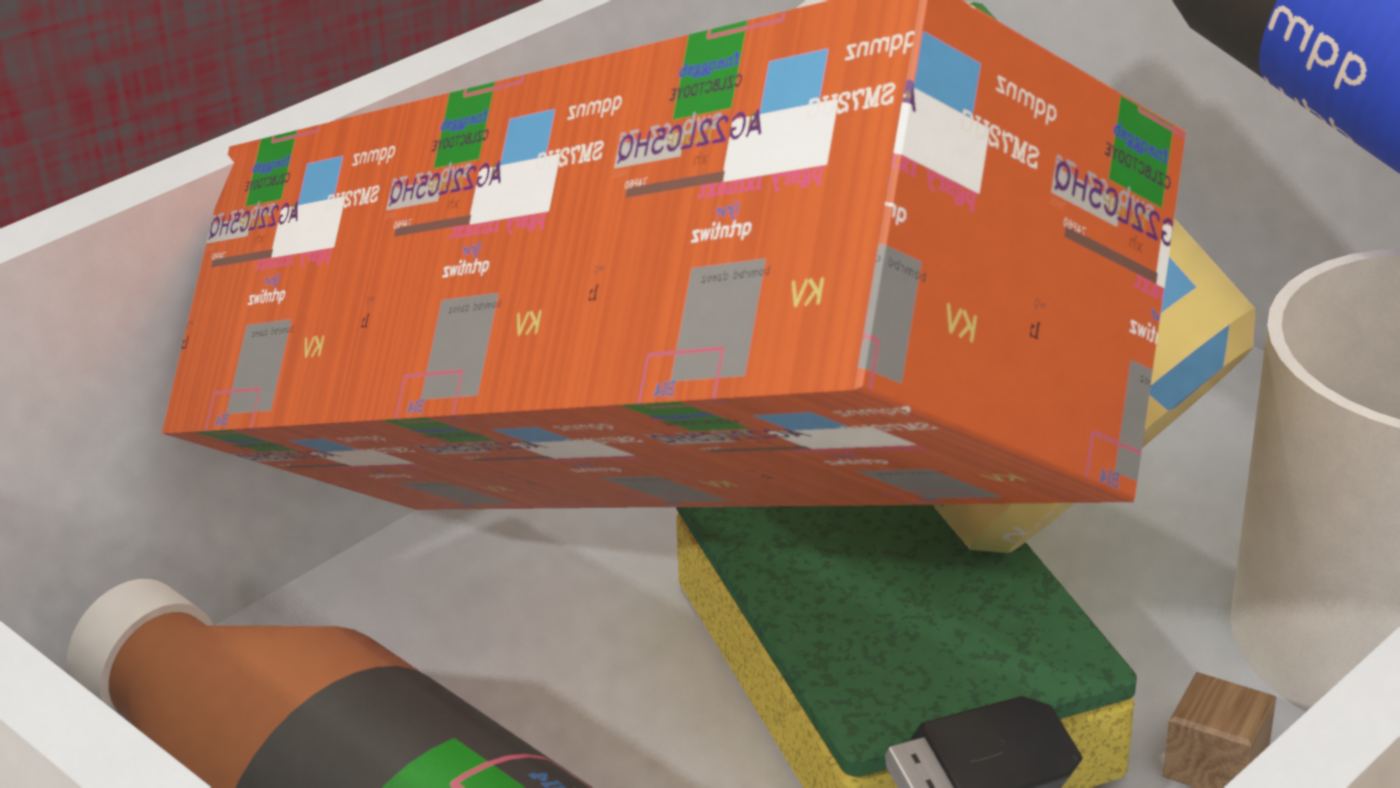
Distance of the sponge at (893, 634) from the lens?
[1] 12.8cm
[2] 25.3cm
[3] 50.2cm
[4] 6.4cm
[3] 50.2cm
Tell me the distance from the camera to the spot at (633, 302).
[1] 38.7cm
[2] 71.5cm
[1] 38.7cm
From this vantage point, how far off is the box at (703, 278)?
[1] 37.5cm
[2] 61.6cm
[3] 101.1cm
[1] 37.5cm
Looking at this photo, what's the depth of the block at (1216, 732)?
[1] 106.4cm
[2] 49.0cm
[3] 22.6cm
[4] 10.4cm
[2] 49.0cm
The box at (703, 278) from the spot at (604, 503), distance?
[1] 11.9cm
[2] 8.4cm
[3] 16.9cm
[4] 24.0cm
[1] 11.9cm
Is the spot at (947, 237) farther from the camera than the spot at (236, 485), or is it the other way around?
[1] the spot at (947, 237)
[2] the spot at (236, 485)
[2] the spot at (236, 485)
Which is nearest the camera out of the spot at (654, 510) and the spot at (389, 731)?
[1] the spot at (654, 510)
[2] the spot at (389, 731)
[2] the spot at (389, 731)
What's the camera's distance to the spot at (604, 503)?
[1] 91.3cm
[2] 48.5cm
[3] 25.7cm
[2] 48.5cm
